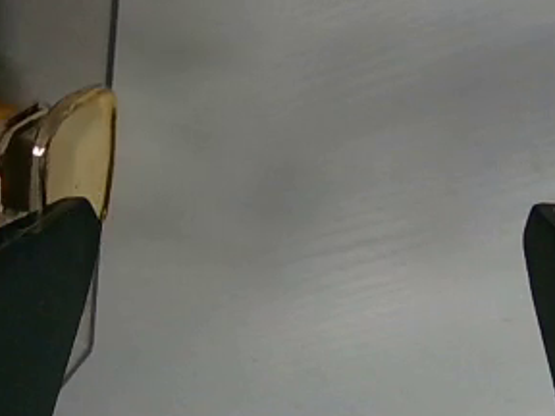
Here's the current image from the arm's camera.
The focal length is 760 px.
1. Is pixel (523, 104) at less than 30cm from the camera? Yes or no?
Yes.
2. camera to pixel (507, 2) longer than camera to pixel (343, 108)? Yes or no?
No.
3. Where along the depth axis is pixel (43, 380), counting from the camera in centimeters?
~13.2cm.
4. What's the depth of pixel (442, 205) in this frame in centimeters?
~25.7cm.
5. Tell me the distance from the viewpoint to pixel (205, 189). Report lengths in centimeters.
~29.2cm.
